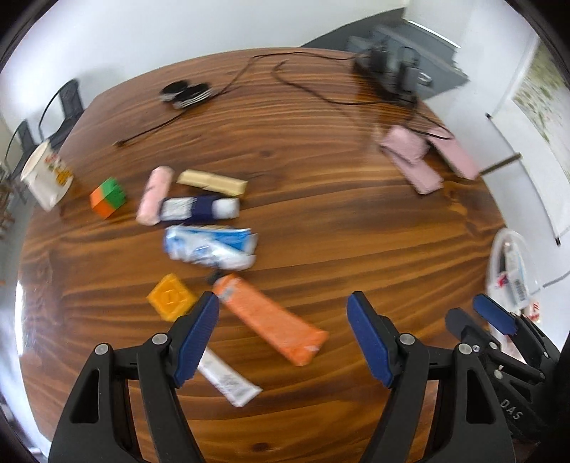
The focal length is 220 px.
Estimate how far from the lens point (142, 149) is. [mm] about 286mm
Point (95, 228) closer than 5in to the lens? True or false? false
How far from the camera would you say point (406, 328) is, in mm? about 189mm
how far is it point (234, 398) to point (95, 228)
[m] about 0.279m
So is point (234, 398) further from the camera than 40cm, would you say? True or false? false
